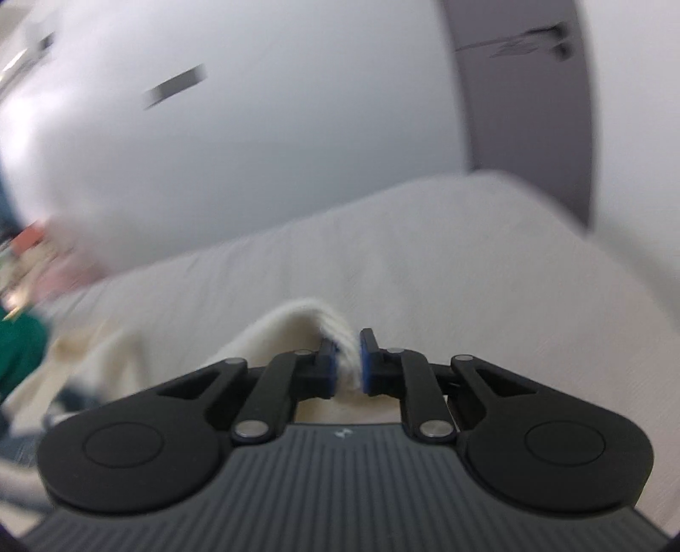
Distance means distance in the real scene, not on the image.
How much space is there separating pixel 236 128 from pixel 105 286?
3.351 ft

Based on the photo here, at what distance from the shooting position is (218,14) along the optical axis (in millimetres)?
1057

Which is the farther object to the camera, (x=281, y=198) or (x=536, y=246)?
(x=281, y=198)

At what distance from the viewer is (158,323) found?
0.423 m

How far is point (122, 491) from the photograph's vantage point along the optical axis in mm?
32

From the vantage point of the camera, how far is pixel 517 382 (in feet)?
0.243

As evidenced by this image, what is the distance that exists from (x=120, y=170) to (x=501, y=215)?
5.750 feet

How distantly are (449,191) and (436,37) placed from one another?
126.9 cm

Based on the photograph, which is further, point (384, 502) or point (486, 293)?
point (486, 293)

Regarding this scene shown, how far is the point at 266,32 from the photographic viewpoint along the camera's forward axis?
1.145 metres

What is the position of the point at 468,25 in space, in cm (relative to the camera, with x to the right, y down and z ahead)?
(56.4, -110.0, 102.4)

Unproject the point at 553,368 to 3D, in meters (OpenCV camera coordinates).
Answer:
(0.177, 0.085, 0.214)

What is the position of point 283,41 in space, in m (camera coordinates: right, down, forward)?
(-0.287, -1.063, 1.180)

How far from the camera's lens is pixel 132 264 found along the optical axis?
1.548 metres

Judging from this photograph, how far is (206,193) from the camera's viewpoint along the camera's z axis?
1.449m

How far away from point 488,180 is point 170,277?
0.638 meters

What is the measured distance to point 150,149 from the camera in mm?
1308

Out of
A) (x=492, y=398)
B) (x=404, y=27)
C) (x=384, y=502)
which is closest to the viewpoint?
(x=384, y=502)

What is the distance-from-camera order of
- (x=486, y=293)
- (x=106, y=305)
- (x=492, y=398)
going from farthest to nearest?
(x=106, y=305), (x=486, y=293), (x=492, y=398)

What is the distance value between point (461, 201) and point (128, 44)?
1760 mm

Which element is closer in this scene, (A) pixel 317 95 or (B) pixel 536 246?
(B) pixel 536 246

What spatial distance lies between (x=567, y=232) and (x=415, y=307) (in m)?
0.266

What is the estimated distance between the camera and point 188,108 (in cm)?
125.7
